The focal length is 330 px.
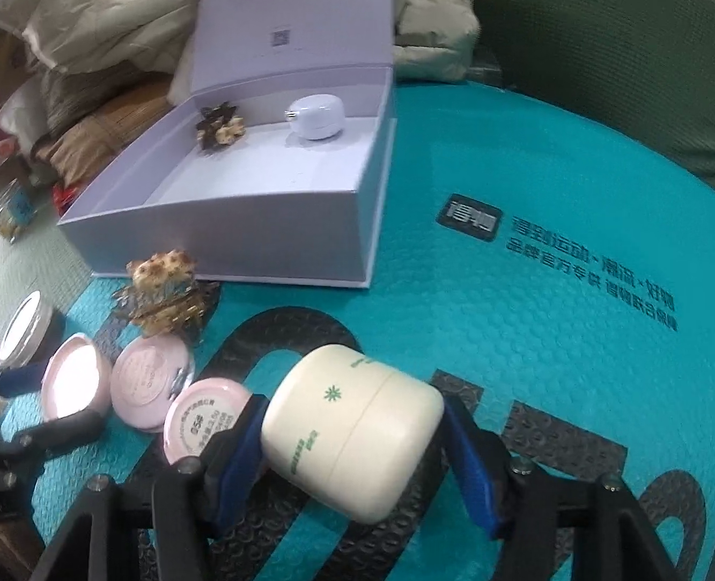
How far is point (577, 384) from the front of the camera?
5.10 inches

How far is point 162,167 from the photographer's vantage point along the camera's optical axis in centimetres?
26.7

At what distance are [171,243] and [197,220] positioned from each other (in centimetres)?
3.1

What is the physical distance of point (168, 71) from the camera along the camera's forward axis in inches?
12.91

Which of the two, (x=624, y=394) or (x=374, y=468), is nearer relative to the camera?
(x=374, y=468)

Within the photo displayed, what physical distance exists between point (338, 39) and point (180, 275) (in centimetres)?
26.4

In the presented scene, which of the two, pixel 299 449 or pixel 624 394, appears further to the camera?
pixel 624 394

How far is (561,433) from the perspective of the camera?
4.62 inches

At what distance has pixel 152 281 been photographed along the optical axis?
0.134 metres

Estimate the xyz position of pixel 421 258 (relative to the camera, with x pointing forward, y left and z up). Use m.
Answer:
(0.184, -0.036, 0.018)

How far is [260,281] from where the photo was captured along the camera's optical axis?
18.3cm

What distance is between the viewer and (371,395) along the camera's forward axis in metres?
0.089

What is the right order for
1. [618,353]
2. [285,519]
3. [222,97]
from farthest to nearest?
[222,97]
[618,353]
[285,519]

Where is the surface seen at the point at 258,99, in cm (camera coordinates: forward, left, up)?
(29.3, 10.1, 20.1)

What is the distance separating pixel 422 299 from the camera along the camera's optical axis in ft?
0.550

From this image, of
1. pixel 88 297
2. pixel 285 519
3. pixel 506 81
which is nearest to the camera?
pixel 285 519

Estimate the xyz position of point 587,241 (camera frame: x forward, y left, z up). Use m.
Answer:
(0.184, -0.157, 0.036)

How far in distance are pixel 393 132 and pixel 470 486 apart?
28.1 cm

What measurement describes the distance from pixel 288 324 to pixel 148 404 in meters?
0.084

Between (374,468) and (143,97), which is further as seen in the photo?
(143,97)

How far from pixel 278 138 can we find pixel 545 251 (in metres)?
0.251

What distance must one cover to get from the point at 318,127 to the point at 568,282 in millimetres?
225

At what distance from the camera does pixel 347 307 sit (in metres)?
0.168
